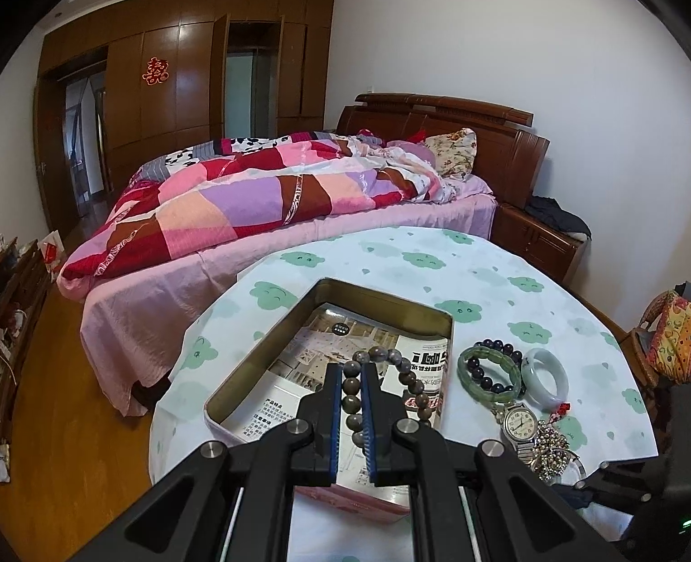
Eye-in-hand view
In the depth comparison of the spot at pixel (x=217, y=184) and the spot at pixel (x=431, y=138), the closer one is the spot at pixel (x=217, y=184).
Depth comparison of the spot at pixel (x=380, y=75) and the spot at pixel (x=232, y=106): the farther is the spot at pixel (x=232, y=106).
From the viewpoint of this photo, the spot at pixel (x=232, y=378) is 0.6 ft away.
